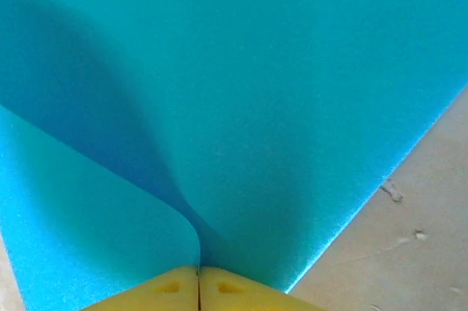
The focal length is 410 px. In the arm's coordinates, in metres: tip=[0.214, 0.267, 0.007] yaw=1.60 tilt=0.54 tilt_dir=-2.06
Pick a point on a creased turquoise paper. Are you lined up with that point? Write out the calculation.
Creased turquoise paper: at (198, 66)
Going straight down, the gripper lands at: (199, 286)
Offset right in the picture ≈ 0.001 m
Offset up in the picture ≈ 0.050 m
Picture right, in the arm's axes = (cos(yaw), sin(yaw)) = (cos(1.60), sin(1.60)) = (-0.029, 1.000)
Picture up, in the arm's axes = (-sin(yaw), cos(yaw)) = (-1.000, -0.029)
Move = offset right × picture right + offset up × picture up = 0.001 × (-0.029, 1.000) + 0.050 × (-1.000, -0.029) = (-0.050, 0.000) m
New position = tip + move = (0.214, 0.267) + (-0.050, 0.000) = (0.164, 0.267) m
Length of the move = √((-0.050)² + 0.000²) = 0.050 m
Lined up (within 0.02 m)? 0.050 ≥ 0.02, so no
